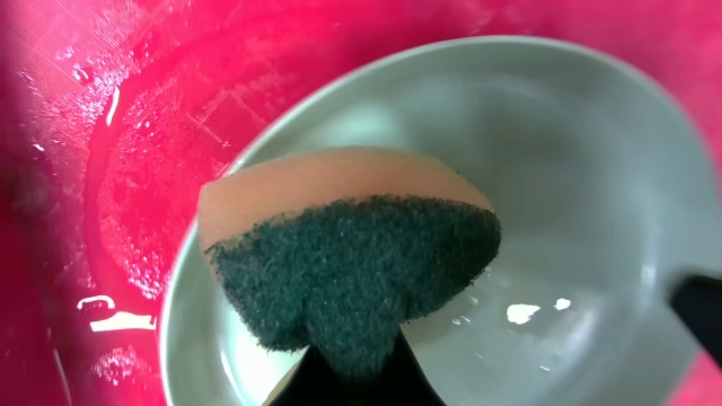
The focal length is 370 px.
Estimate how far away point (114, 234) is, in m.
0.105
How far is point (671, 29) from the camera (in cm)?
12.5
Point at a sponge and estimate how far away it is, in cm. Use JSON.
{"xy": [340, 270], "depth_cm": 6.8}
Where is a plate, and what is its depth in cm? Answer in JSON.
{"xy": [537, 114], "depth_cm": 10.8}
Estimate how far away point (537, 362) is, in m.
0.136
